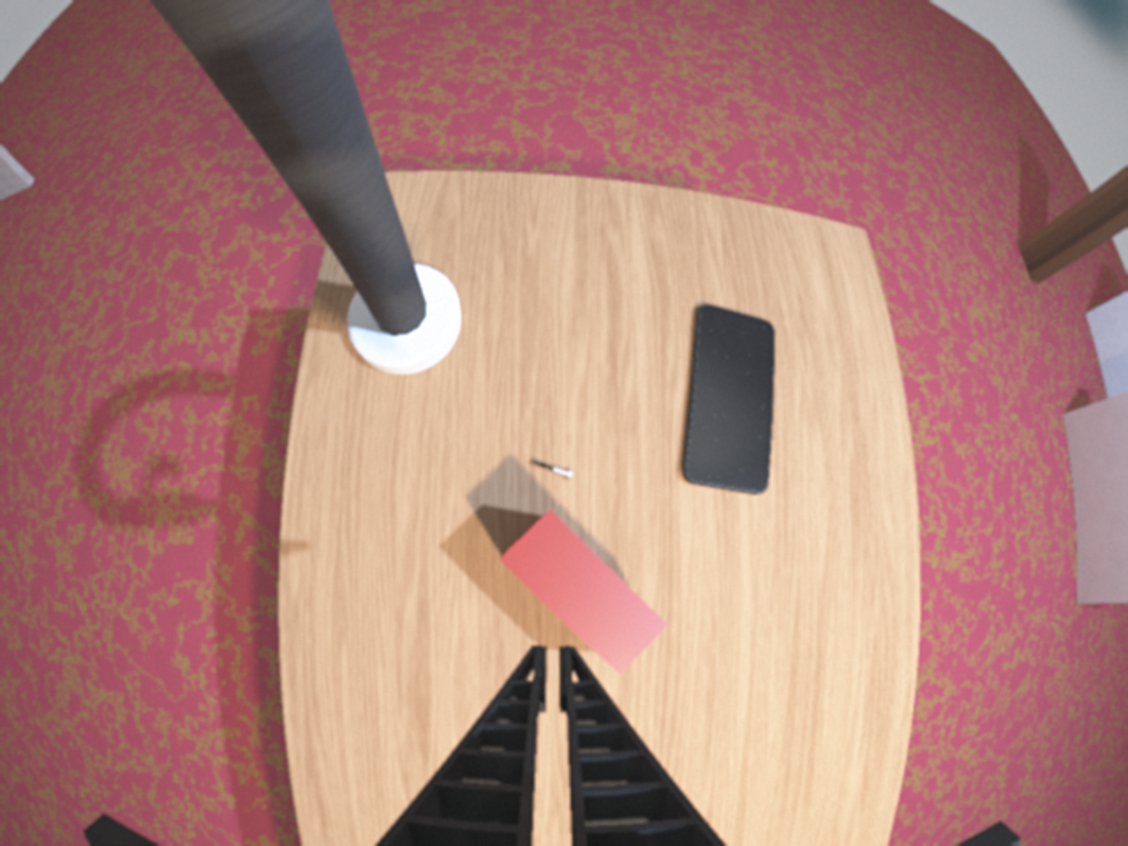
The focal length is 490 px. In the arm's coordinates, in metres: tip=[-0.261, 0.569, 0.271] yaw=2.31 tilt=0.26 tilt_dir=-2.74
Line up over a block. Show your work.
Block: at (582, 591)
Spot straight below the gripper: (526, 583)
Offset right in the image ≈ 0.030 m
Offset up in the image ≈ 0.001 m
Image right, in the arm's axes = (cos(yaw), sin(yaw)) = (cos(2.31), sin(2.31)) = (-0.674, 0.739)
Image up, in the arm's axes = (-sin(yaw), cos(yaw)) = (-0.739, -0.674)
Move = offset right × image right + offset up × image up = 0.030 × (-0.674, 0.739) + 0.001 × (-0.739, -0.674) = (-0.021, 0.021) m
New position = tip + move = (-0.261, 0.569) + (-0.021, 0.021) = (-0.282, 0.590) m
Length of the move = √((-0.021)² + 0.021²) = 0.030 m
Lined up to begin with (within 0.02 m)? 0.030 ≥ 0.02, so no
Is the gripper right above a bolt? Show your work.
Bolt: at (556, 469)
Spot straight below the gripper: (526, 583)
Offset right in the image ≈ 0.019 m
Offset up in the image ≈ 0.084 m
Image right, in the arm's axes = (cos(yaw), sin(yaw)) = (cos(2.31), sin(2.31)) = (-0.674, 0.739)
Image up, in the arm's axes = (-sin(yaw), cos(yaw)) = (-0.739, -0.674)
Move = offset right × image right + offset up × image up = 0.019 × (-0.674, 0.739) + 0.084 × (-0.739, -0.674) = (-0.075, -0.043) m
New position = tip + move = (-0.261, 0.569) + (-0.075, -0.043) = (-0.336, 0.526) m
Length of the move = √((-0.075)² + (-0.043)²) = 0.086 m
Lined up (within 0.02 m)? 0.086 ≥ 0.02, so no
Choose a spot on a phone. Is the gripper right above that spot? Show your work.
Phone: at (730, 402)
Spot straight below the gripper: (526, 583)
Offset right in the image ≈ 0.161 m
Offset up in the image ≈ 0.141 m
Image right, in the arm's axes = (cos(yaw), sin(yaw)) = (cos(2.31), sin(2.31)) = (-0.674, 0.739)
Image up, in the arm's axes = (-sin(yaw), cos(yaw)) = (-0.739, -0.674)
Move = offset right × image right + offset up × image up = 0.161 × (-0.674, 0.739) + 0.141 × (-0.739, -0.674) = (-0.213, 0.024) m
New position = tip + move = (-0.261, 0.569) + (-0.213, 0.024) = (-0.474, 0.593) m
Length of the move = √((-0.213)² + 0.024²) = 0.214 m
Lined up (within 0.02 m)? 0.214 ≥ 0.02, so no
